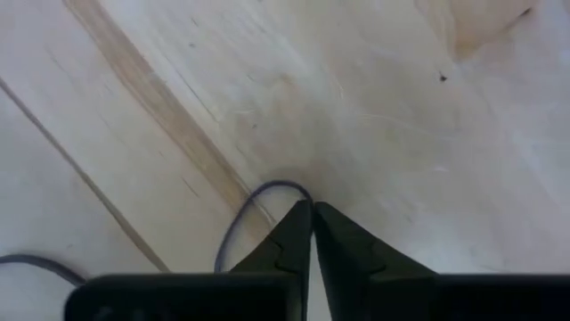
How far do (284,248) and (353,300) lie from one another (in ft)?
0.064

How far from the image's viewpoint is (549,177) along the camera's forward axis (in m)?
0.102

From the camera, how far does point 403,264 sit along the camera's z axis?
61mm

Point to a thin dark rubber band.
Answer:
(242, 214)

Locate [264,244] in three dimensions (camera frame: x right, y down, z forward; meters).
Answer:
(-0.006, 0.020, 0.071)

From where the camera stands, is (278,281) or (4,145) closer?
(278,281)

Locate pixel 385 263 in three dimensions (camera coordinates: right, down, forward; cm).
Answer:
(2.1, 2.1, 6.1)

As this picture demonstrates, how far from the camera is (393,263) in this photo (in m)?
0.061

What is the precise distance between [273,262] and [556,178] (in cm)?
10.9

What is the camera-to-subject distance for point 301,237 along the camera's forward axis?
7.5cm

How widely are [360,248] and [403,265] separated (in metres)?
0.011

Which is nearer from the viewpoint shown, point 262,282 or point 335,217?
point 262,282

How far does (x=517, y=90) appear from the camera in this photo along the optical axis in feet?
0.317

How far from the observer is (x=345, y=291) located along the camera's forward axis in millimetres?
71

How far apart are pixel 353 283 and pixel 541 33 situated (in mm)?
101

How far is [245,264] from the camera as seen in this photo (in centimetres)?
6.1

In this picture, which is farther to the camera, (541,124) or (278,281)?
(541,124)

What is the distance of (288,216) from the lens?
9.0cm
